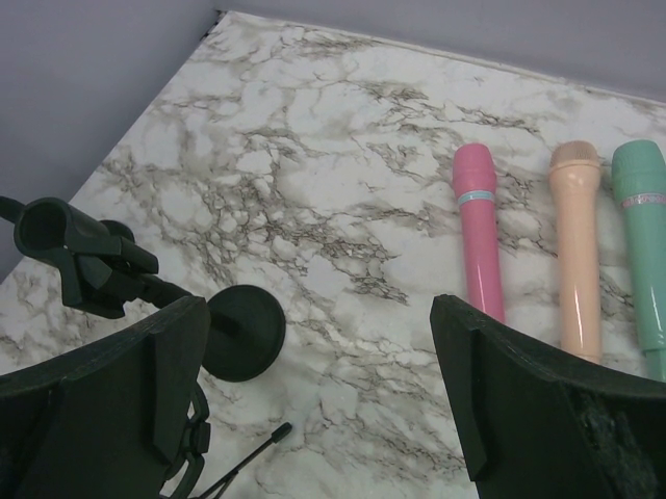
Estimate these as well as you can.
<question>Wedging a spacer between the teal-green microphone at x=639, y=166 and the pink microphone at x=475, y=179, should it be placed just left or right of the pink microphone at x=475, y=179 in the image?</question>
<answer>right</answer>
<question>Which has fewer pixel columns between it and the image's right edge: the teal-green microphone at x=639, y=166 or the pink microphone at x=475, y=179?</question>
<answer>the teal-green microphone</answer>
